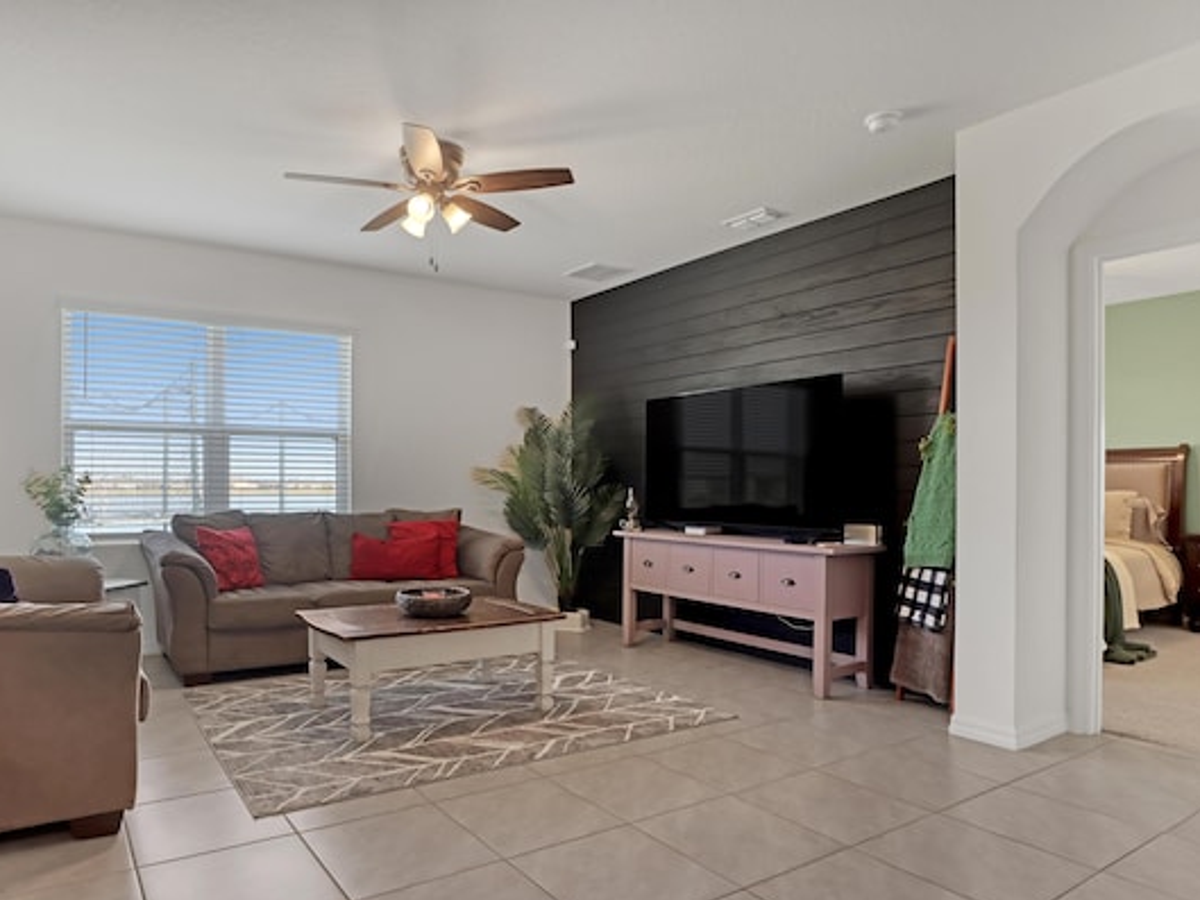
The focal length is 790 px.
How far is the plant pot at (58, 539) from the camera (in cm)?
427.3
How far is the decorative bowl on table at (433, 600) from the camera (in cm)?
356.2
